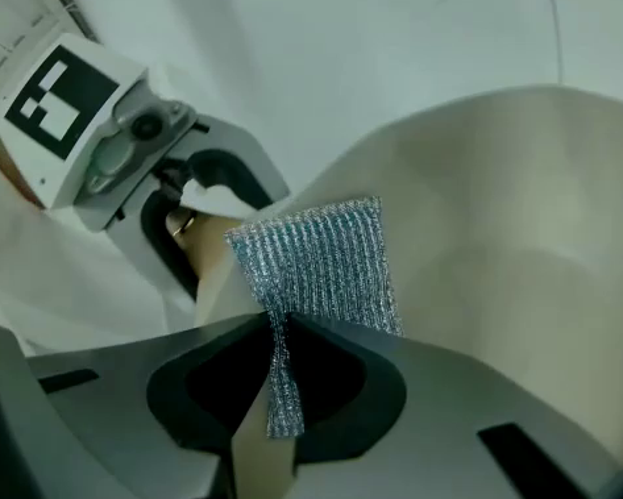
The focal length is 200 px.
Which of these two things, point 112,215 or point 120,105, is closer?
point 120,105

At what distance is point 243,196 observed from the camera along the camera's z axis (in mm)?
134

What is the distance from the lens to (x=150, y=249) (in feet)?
0.35

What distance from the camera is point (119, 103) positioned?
0.06 metres

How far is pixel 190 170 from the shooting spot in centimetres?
11.2

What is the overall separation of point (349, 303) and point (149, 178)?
0.15 m

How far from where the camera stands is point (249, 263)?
11.5 cm

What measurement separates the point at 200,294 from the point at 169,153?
0.10 meters

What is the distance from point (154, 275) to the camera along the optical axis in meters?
0.11

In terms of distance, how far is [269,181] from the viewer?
13.1 cm

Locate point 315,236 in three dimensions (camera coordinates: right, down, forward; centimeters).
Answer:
(0.2, -0.8, 11.9)

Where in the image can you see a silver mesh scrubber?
[323, 261]

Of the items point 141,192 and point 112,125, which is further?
point 141,192

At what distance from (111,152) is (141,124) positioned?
26 mm

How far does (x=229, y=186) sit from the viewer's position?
0.439 feet

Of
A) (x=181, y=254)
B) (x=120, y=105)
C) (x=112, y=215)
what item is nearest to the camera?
(x=120, y=105)

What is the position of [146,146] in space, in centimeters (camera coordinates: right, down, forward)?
(-9.4, -5.7, 8.1)

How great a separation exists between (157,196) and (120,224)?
1.28 inches
